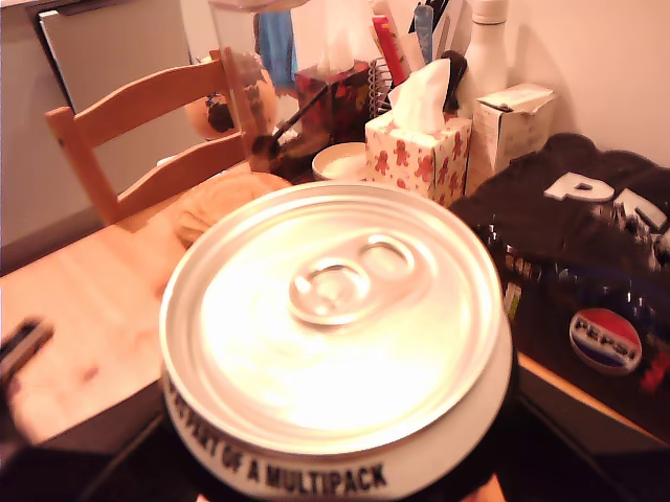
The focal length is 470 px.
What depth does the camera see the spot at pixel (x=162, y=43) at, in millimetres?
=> The depth is 1809 millimetres.
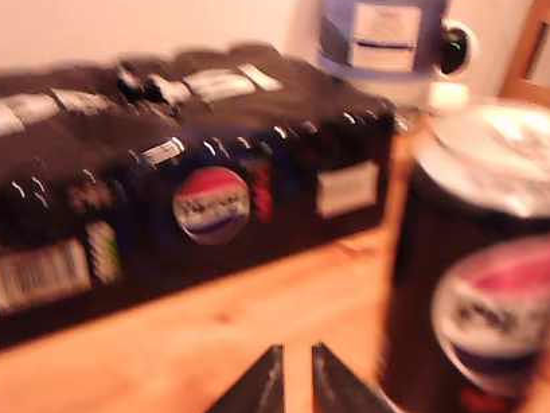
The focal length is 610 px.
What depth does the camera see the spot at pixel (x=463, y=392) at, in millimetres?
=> The depth is 213 millimetres.
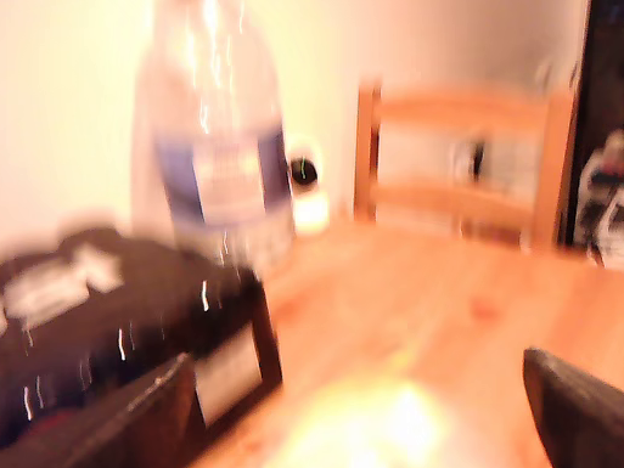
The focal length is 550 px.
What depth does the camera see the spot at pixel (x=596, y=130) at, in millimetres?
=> The depth is 2494 millimetres.
